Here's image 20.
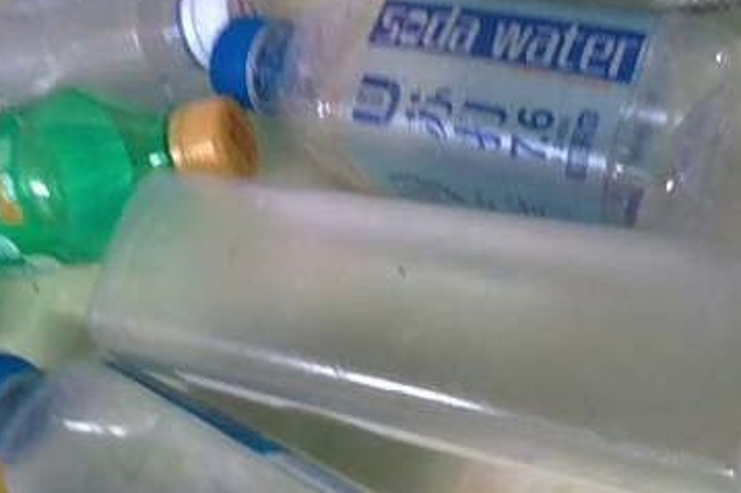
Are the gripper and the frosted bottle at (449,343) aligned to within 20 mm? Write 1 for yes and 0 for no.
0
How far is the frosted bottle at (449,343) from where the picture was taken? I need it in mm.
180 mm
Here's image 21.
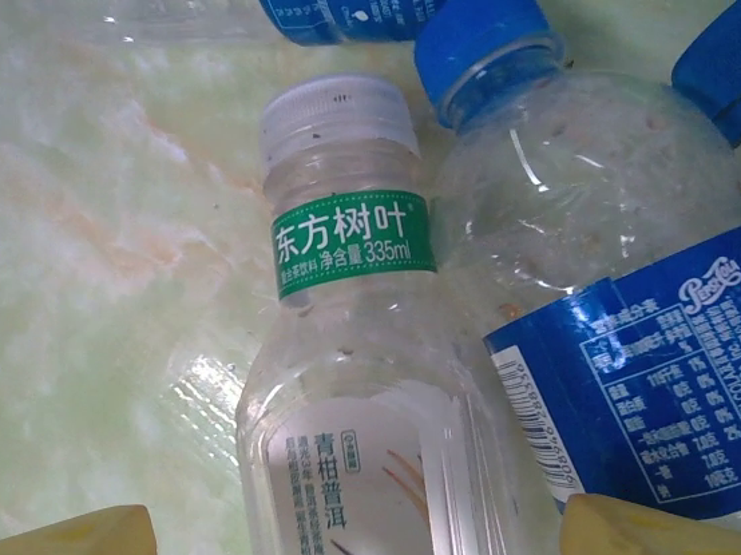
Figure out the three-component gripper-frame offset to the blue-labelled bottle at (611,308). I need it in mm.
right: 43 mm; up: 38 mm; forward: 11 mm
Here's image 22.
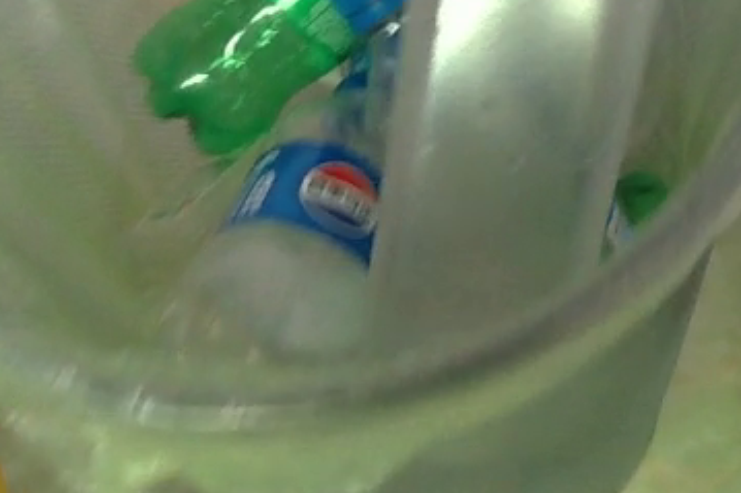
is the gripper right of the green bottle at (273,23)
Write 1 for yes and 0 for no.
1
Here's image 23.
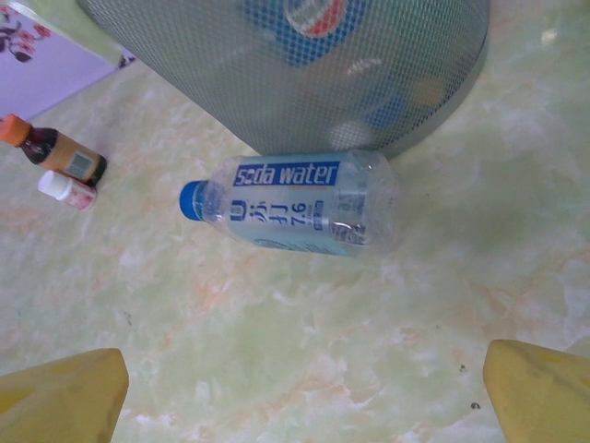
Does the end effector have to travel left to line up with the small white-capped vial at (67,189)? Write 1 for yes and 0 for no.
1
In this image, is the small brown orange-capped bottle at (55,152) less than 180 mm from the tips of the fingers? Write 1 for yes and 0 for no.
0
